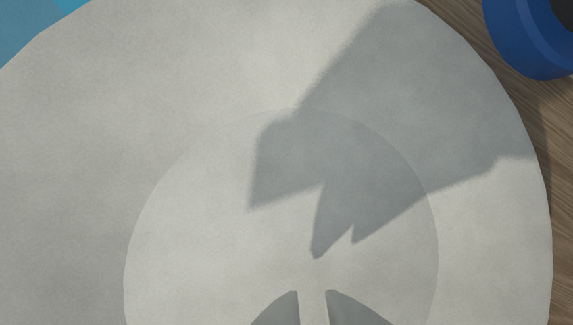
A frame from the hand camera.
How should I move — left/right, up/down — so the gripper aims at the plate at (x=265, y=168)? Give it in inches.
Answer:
0.7 inches left; 1.9 inches up
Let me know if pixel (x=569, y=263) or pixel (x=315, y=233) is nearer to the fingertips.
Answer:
pixel (x=315, y=233)
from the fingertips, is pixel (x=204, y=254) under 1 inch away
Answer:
nope
